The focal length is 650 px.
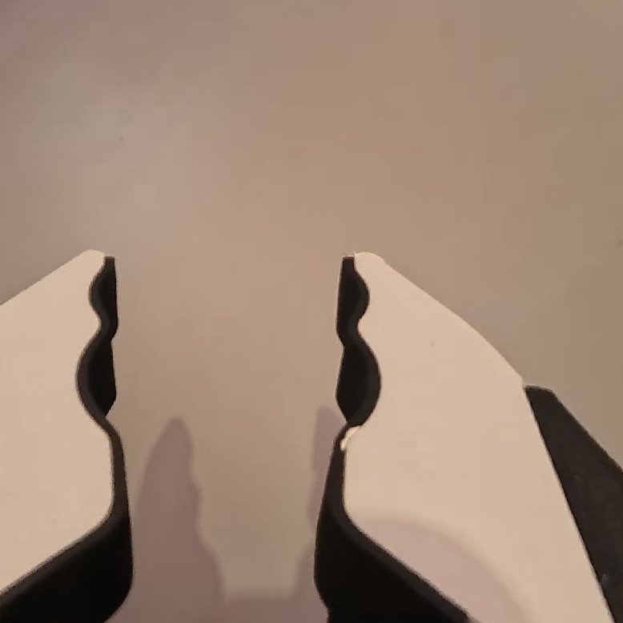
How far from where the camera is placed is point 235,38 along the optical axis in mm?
372

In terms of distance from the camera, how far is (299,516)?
0.759ft

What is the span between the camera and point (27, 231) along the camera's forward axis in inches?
12.76

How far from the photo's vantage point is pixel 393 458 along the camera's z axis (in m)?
0.082

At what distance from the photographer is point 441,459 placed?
0.273 feet

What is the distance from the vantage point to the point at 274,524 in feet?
0.759
